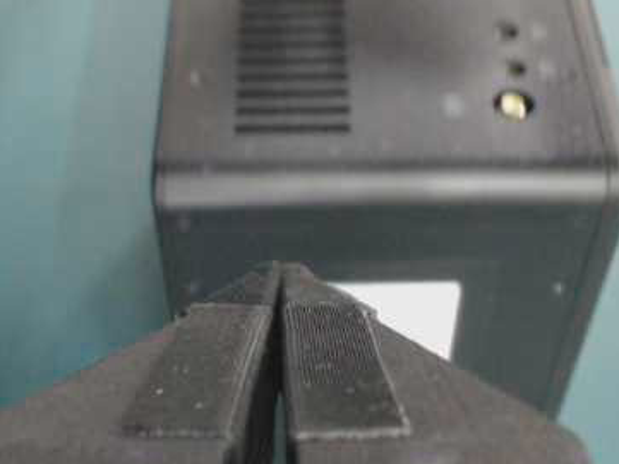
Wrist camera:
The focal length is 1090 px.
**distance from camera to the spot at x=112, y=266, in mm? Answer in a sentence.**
Along the camera's viewing axis, the spot at x=112, y=266 is 500 mm out.

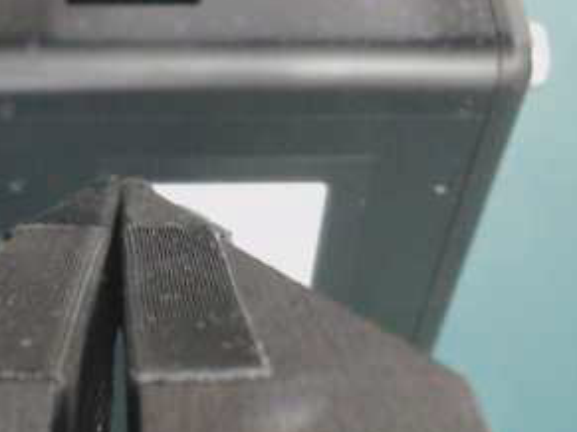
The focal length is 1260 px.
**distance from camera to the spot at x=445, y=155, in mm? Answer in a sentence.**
Along the camera's viewing axis, the spot at x=445, y=155 is 295 mm out.

